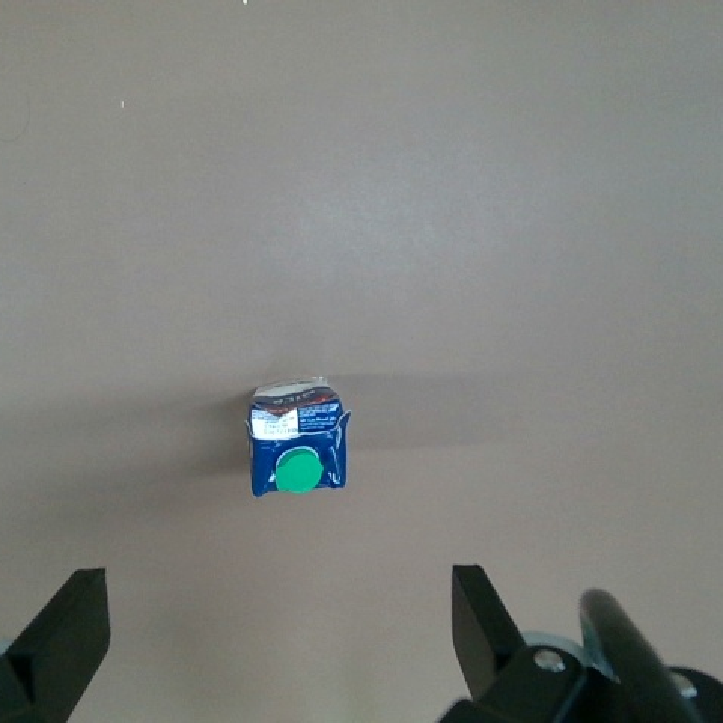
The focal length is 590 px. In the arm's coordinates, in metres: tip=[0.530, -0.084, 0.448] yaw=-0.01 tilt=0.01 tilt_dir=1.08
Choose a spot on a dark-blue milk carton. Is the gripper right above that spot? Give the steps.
Dark-blue milk carton: pixel (295, 417)
Spot straight below the gripper: (298, 410)
Gap right in the picture ≈ -0.002 m
Gap up in the picture ≈ -0.005 m
Picture right, in the arm's axes = (cos(yaw), sin(yaw)) = (cos(-0.01), sin(-0.01)) = (1.000, -0.010)
Picture up, in the arm's axes = (-sin(yaw), cos(yaw)) = (0.010, 1.000)
Move = gap right * picture right + gap up * picture up = -0.002 * (1.000, -0.010) + (-0.005) * (0.010, 1.000) = (-0.002, -0.005) m
New position = tip + move = (0.530, -0.084) + (-0.002, -0.005) = (0.528, -0.089) m
Length of the move = sqrt((-0.002)^2 + (-0.005)^2) = 0.005 m
Lined up (within 0.02 m)? 0.005 < 0.02, so yes
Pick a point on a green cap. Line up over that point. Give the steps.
Green cap: pixel (300, 467)
Spot straight below the gripper: (298, 410)
Gap right in the picture ≈ 0.001 m
Gap up in the picture ≈ -0.040 m
Picture right, in the arm's axes = (cos(yaw), sin(yaw)) = (cos(-0.01), sin(-0.01)) = (1.000, -0.010)
Picture up, in the arm's axes = (-sin(yaw), cos(yaw)) = (0.010, 1.000)
Move = gap right * picture right + gap up * picture up = 0.001 * (1.000, -0.010) + (-0.040) * (0.010, 1.000) = (0.001, -0.040) m
New position = tip + move = (0.530, -0.084) + (0.001, -0.040) = (0.531, -0.124) m
Length of the move = sqrt(0.001^2 + (-0.040)^2) = 0.040 m
Lined up before the move (within 0.02 m)? 0.040 >= 0.02, so no
